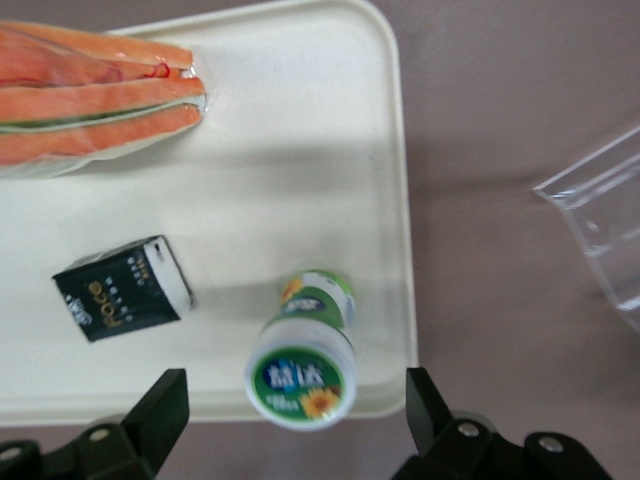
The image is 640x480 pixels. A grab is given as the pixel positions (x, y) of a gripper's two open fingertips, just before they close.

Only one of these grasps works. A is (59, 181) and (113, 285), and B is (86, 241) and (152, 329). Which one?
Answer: B

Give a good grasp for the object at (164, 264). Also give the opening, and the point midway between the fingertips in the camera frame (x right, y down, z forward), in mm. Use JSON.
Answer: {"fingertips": [[104, 234], [155, 329]], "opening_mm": 75, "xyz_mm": [-133, 30, 264]}

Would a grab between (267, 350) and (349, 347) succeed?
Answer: No

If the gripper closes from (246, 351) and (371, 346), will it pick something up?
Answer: Yes

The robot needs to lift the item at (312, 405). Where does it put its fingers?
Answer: [[238, 333], [376, 364]]

